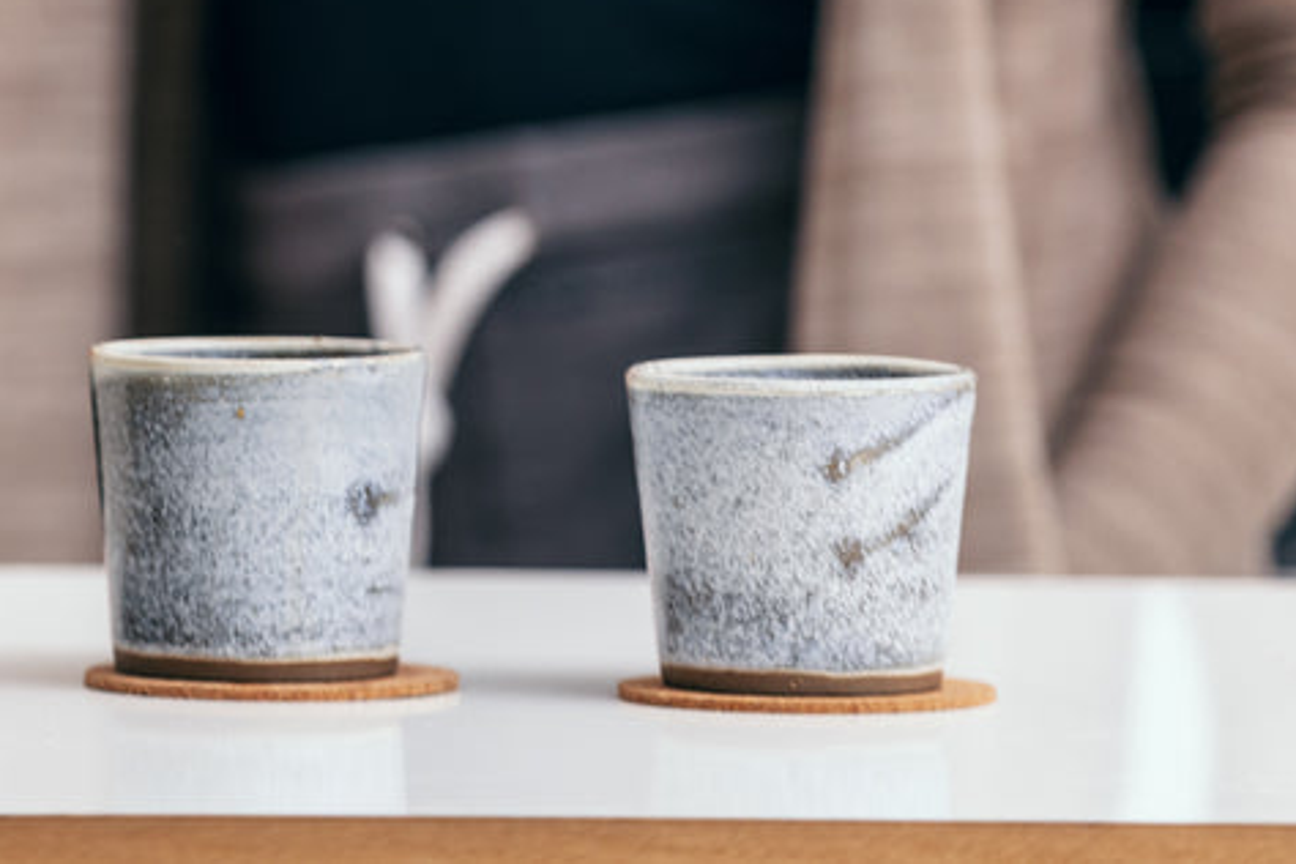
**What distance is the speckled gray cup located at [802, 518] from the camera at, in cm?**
About 140.1 centimetres.

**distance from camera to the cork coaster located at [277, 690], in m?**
About 1.406 metres.

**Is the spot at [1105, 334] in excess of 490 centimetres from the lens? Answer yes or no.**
No.

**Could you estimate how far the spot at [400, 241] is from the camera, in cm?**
About 228.1 centimetres.

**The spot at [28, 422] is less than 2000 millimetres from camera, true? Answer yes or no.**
No.

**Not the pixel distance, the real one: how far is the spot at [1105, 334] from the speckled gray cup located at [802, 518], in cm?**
About 92.3 centimetres.

